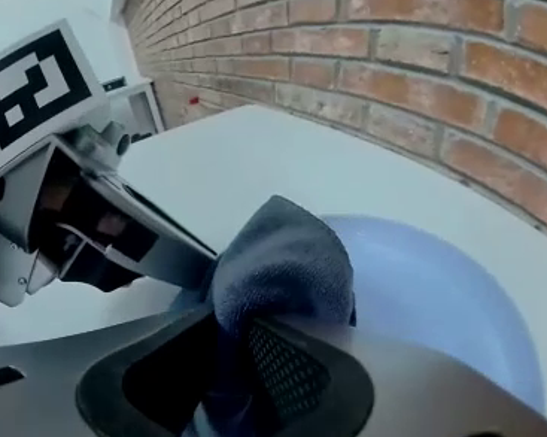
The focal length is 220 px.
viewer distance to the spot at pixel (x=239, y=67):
21.4 in
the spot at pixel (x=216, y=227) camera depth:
10.0 in
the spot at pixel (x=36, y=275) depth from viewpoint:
3.4 in
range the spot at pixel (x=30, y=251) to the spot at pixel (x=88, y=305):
5.1 in
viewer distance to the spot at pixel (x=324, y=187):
11.9 in
